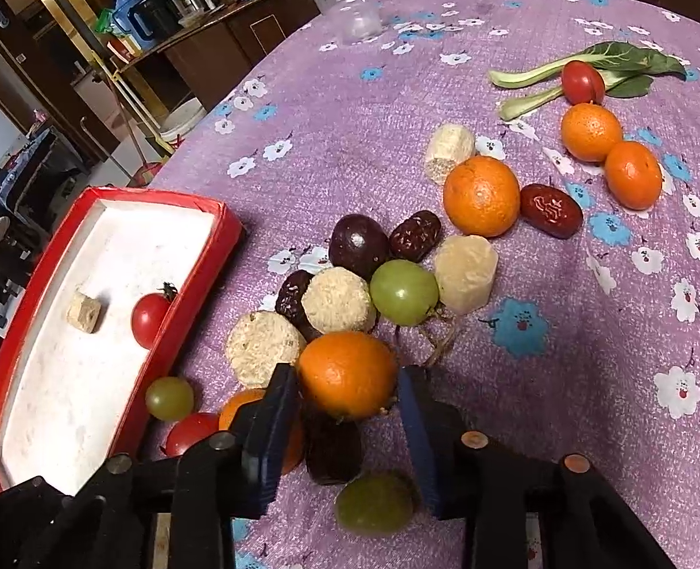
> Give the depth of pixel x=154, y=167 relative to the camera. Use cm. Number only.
187.1
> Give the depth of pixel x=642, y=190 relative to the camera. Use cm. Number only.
11.9
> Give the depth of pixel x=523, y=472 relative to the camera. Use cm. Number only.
6.4
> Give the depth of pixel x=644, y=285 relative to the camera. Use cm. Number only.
11.6
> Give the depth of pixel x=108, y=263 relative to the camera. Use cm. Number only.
23.7
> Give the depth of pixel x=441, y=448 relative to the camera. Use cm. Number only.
7.7
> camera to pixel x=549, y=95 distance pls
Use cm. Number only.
18.7
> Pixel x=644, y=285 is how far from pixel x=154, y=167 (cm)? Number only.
232.6
